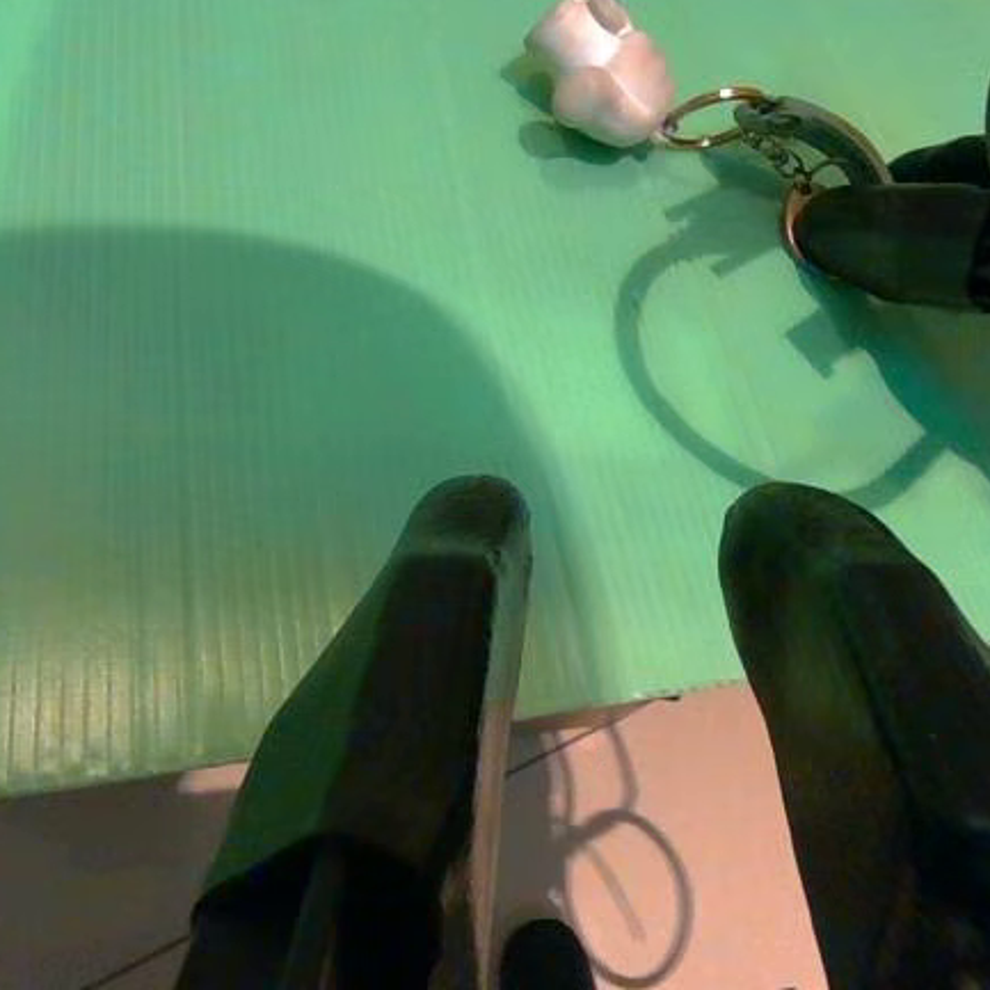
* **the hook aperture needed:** 3.6 centimetres.
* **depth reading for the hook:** 20.2 centimetres.
